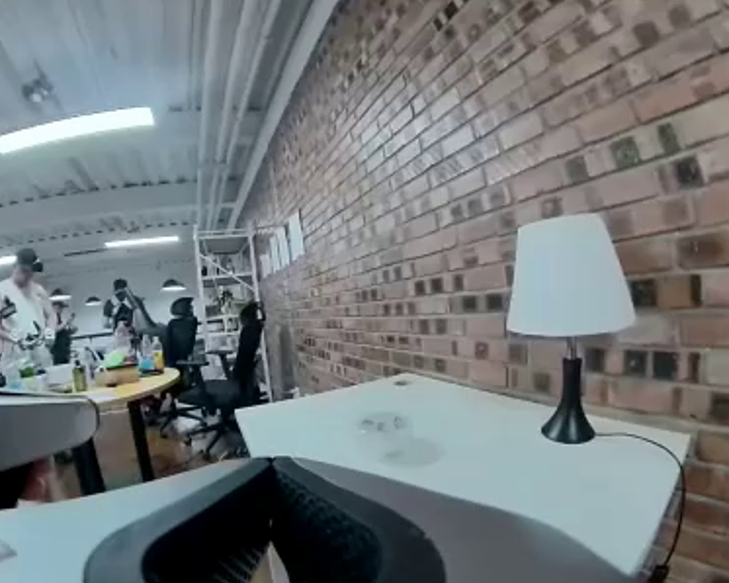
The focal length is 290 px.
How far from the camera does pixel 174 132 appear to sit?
7.024 feet

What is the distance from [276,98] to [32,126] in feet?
5.568

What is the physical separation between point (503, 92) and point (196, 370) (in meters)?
2.106

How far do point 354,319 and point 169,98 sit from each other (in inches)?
96.73

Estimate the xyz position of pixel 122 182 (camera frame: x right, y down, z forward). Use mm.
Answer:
(-2991, -1508, 2842)

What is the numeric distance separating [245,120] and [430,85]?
2.241 metres

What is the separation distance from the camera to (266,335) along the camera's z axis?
2845 millimetres

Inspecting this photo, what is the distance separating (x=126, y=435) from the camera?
186.6 cm

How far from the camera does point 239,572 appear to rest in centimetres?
6.7

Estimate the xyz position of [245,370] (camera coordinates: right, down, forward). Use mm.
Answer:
(-822, 565, 1910)

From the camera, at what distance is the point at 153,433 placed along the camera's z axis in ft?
6.679

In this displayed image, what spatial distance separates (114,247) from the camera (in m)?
3.207

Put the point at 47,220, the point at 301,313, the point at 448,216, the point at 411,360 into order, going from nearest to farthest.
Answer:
the point at 448,216 < the point at 411,360 < the point at 301,313 < the point at 47,220

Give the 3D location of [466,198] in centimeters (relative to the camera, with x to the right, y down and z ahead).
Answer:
(26.9, -23.8, 78.1)

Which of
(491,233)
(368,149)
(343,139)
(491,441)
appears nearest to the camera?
(491,441)

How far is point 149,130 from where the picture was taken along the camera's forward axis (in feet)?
6.658

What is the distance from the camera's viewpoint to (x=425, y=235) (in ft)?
3.024

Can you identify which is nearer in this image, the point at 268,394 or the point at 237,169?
the point at 268,394

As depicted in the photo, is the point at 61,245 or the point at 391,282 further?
the point at 61,245

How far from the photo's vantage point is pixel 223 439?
6.351ft

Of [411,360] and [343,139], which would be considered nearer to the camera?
[411,360]

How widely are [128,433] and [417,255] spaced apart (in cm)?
281.6

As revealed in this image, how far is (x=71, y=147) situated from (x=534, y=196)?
3.332 m
